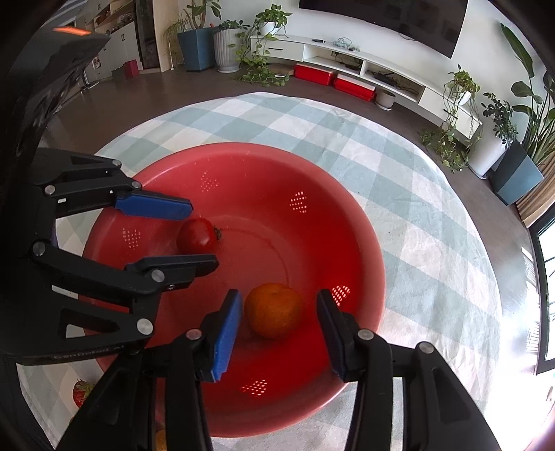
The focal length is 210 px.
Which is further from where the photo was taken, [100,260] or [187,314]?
[187,314]

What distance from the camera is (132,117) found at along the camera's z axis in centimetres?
120.8

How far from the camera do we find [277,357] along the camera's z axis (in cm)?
12.0

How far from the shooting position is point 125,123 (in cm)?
117.4

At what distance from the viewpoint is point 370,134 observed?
0.936ft

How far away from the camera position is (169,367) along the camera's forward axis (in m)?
0.055

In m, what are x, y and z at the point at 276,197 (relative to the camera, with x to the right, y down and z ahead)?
(-0.001, -0.036, 0.172)

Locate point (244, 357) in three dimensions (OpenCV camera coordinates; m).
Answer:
(-0.023, 0.078, 0.126)

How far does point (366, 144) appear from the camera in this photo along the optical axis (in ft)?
0.883

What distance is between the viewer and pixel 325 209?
150mm

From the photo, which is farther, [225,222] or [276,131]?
[276,131]

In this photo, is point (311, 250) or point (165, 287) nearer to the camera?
point (165, 287)

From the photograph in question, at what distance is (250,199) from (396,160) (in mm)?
228

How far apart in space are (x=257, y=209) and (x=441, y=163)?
1.590 metres

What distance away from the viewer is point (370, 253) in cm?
12.0

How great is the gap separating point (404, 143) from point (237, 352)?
38.1 cm

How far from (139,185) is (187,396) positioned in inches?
5.01

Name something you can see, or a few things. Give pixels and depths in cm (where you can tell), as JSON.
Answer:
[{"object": "orange", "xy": [274, 314], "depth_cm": 11.8}, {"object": "tomato", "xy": [198, 236], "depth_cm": 15.0}, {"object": "strawberry", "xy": [81, 397]}]
